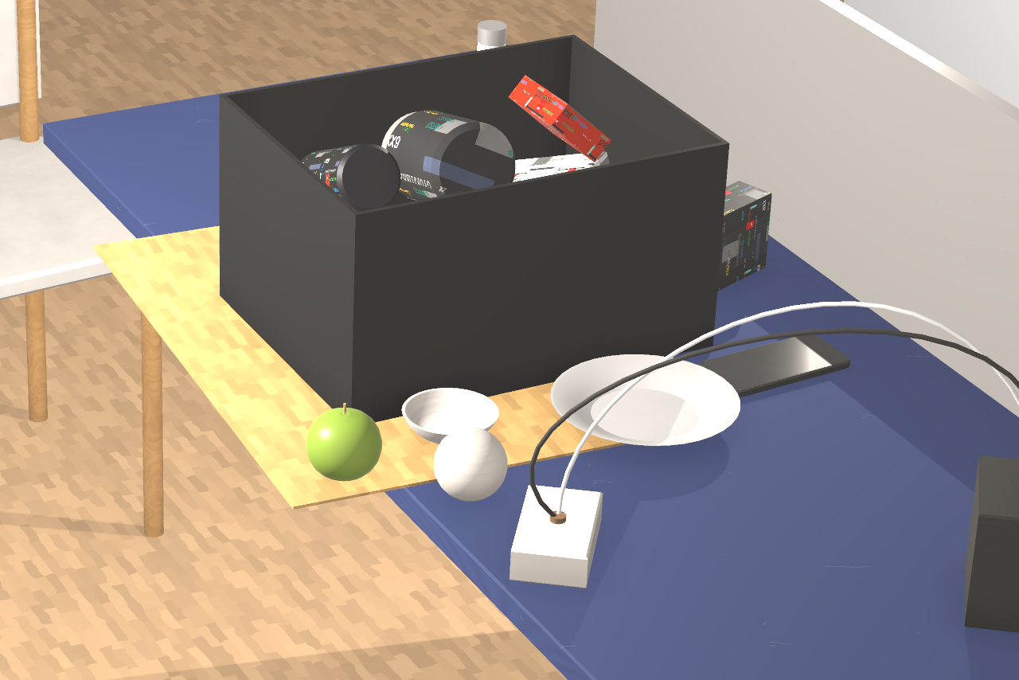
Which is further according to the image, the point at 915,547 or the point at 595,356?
the point at 595,356

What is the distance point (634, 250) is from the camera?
117.93 inches

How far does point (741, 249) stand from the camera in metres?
3.219

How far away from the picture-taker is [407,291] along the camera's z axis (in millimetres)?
2884

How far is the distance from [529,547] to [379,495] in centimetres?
187.1

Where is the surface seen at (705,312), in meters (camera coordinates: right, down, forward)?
(0.193, -0.027, 3.074)

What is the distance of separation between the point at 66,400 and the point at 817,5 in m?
1.751

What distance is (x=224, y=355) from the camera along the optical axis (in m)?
3.037

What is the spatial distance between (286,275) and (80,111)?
111.12 inches

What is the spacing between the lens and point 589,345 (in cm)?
301.9

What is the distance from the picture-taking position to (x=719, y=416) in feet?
9.650

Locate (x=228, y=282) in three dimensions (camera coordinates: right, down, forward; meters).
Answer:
(-0.281, -0.058, 3.121)

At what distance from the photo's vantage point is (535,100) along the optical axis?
3.092m

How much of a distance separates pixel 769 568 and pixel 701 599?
0.082 m

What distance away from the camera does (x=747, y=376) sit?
3.033 meters

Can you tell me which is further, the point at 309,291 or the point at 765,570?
the point at 309,291

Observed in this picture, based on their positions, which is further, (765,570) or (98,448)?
(98,448)

